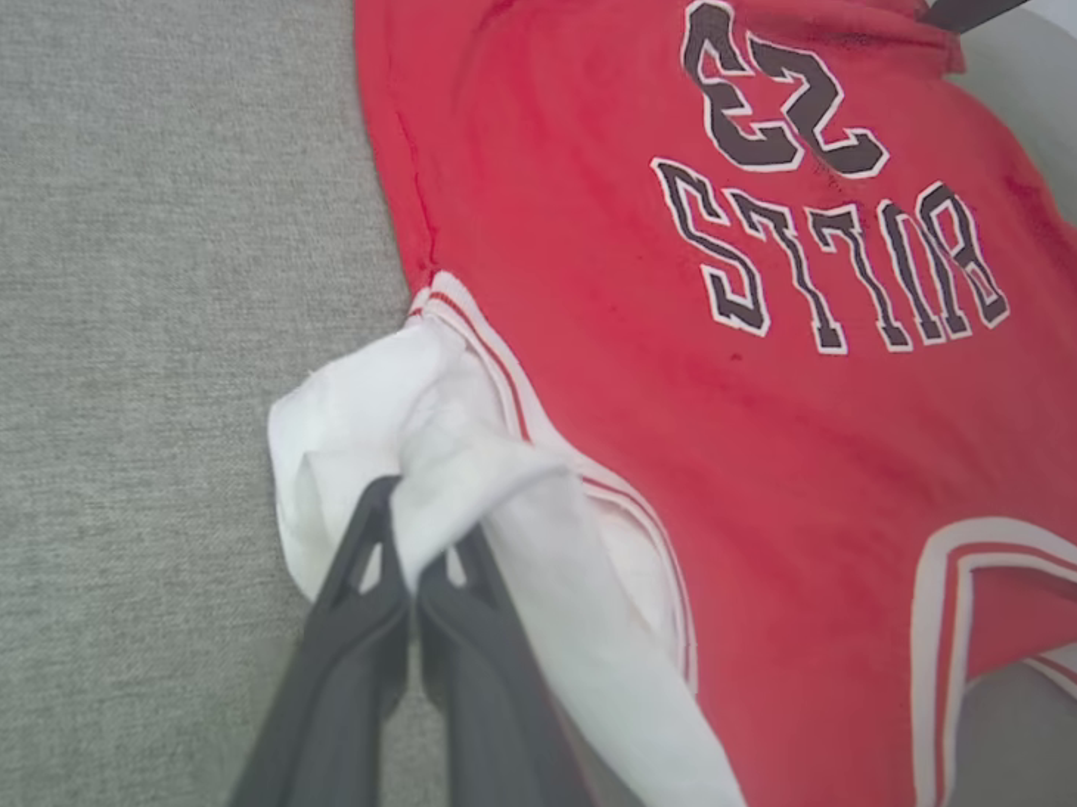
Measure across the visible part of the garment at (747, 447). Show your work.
Real size ~ 28.3 cm
Edge pixels: (357, 3), (963, 692)
Size in the image = sqrt((963 - 357)**2 + (692 - 3)**2) = 918 px
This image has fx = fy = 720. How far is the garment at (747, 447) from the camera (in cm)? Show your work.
Depth = focal length * real size / size in the image = 720 * 28.3 / 918 = 22.2 cm
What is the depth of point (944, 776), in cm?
18.9
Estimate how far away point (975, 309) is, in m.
0.277
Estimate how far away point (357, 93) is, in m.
0.228
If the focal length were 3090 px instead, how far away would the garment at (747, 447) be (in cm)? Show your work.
Depth = focal length * real size / size in the image = 3090 * 28.3 / 918 = 95.3 cm
